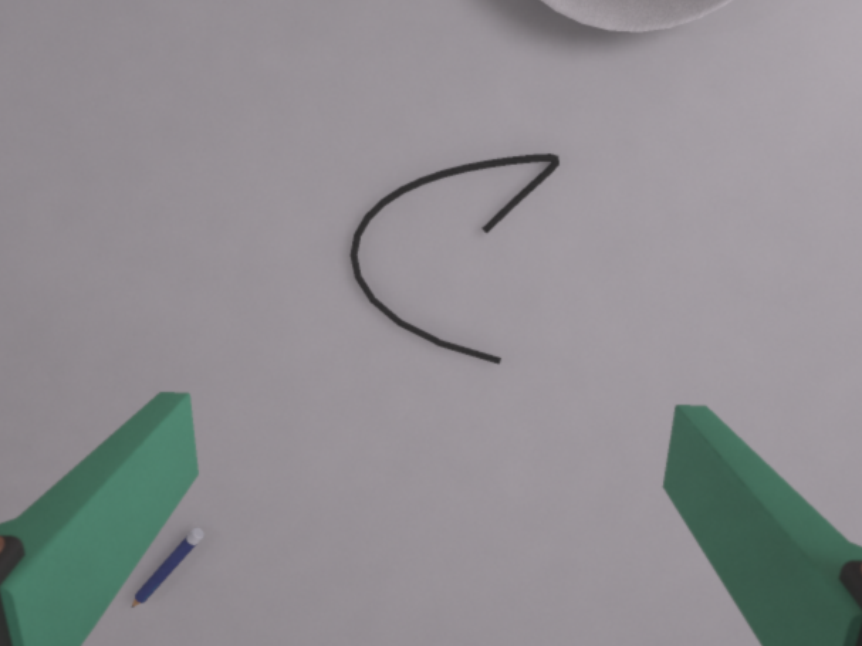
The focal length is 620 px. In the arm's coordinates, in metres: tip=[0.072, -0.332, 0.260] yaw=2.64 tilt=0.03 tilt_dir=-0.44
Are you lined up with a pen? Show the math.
Pen: pixel (168, 565)
Spot straight below the gripper: (448, 241)
Offset right in the image ≈ -0.188 m
Offset up in the image ≈ -0.231 m
Image right, in the arm's axes = (cos(yaw), sin(yaw)) = (cos(2.64), sin(2.64)) = (-0.877, 0.481)
Image up, in the arm's axes = (-sin(yaw), cos(yaw)) = (-0.481, -0.877)
Move = offset right × image right + offset up × image up = -0.188 × (-0.877, 0.481) + (-0.231) × (-0.481, -0.877) = (0.276, 0.112) m
Target = tip + move = (0.072, -0.332) + (0.276, 0.112) = (0.348, -0.220) m
Distance to move = √(0.276² + 0.112²) = 0.298 m
Lined up (within 0.02 m)? 0.298 ≥ 0.02, so no
